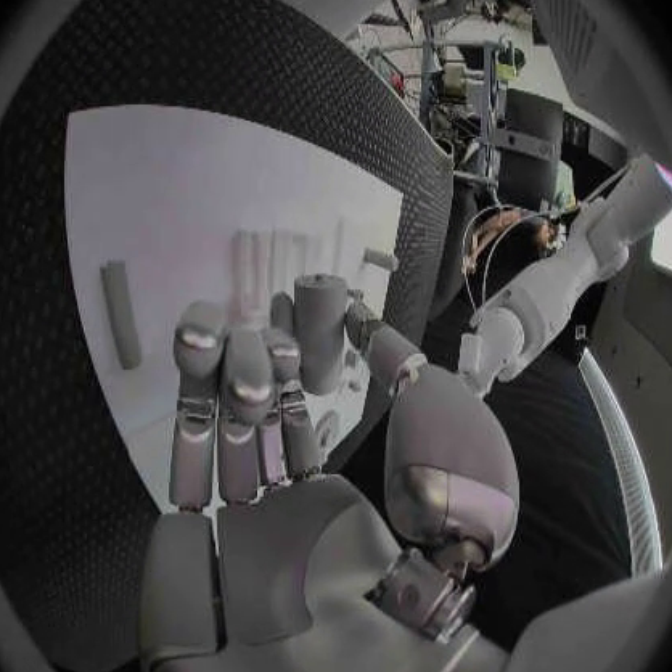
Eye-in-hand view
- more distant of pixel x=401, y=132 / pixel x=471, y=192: pixel x=471, y=192
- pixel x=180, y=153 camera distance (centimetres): 9.2
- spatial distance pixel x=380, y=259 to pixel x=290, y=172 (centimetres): 13.8
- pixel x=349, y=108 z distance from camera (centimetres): 18.3
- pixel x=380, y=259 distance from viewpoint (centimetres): 25.7
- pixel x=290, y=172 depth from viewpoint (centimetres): 15.8
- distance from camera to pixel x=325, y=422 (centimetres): 32.4
